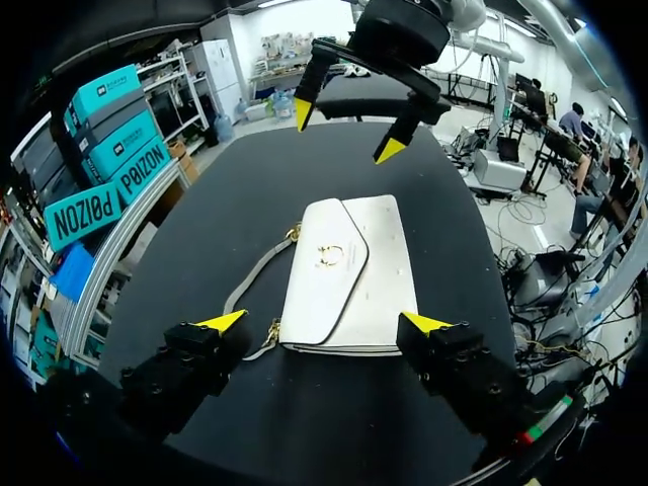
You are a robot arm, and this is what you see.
- Estimate the real-world distance between the surface at 270,132 and the bag at 344,273. I need it in millimeters. A rough figure will do. Don't use digits.
- six hundred fifty-seven millimetres
- Estimate the real-world distance between the surface at 212,341 and the surface at 322,139. I need it in millimeters. A rough figure will do. Don't use digits.
- five hundred ninety-two millimetres
- Estimate the real-world distance between the surface at 467,147 and the surface at 238,122. I need it in millimeters. A rough figure will do. Don't use digits.
- four thousand one hundred eleven millimetres
- Estimate the real-world distance between the surface at 342,332 and the surface at 485,163. I need it in millimeters. A rough figure will do. Don't use digits.
- one thousand eight hundred forty-six millimetres
